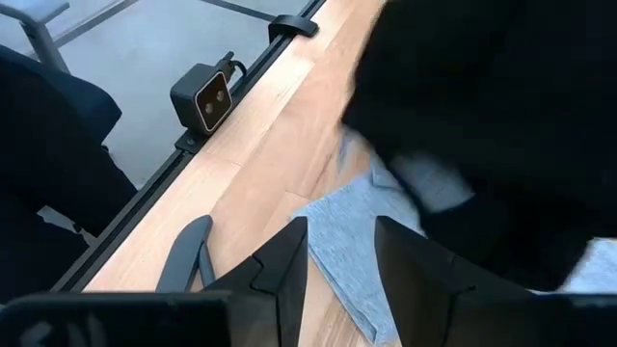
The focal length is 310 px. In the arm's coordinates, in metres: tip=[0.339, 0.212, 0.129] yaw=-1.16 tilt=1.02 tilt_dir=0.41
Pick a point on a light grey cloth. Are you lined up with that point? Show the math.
Light grey cloth: at (341, 215)
Where the gripper would land if it went straight down: (322, 321)
Gap right in the picture ≈ 0.017 m
Gap up in the picture ≈ 0.082 m
Picture right, in the arm's axes = (cos(yaw), sin(yaw)) = (cos(-1.16), sin(-1.16)) = (0.399, -0.917)
Picture up, in the arm's axes = (-sin(yaw), cos(yaw)) = (0.917, 0.399)
Move = gap right × picture right + gap up × picture up = 0.017 × (0.399, -0.917) + 0.082 × (0.917, 0.399) = (0.082, 0.017) m
Goal = tip + move = (0.339, 0.212) + (0.082, 0.017) = (0.421, 0.229) m
Length of the move = √(0.082² + 0.017²) = 0.084 m
Lined up (within 0.02 m)? 0.084 ≥ 0.02, so no
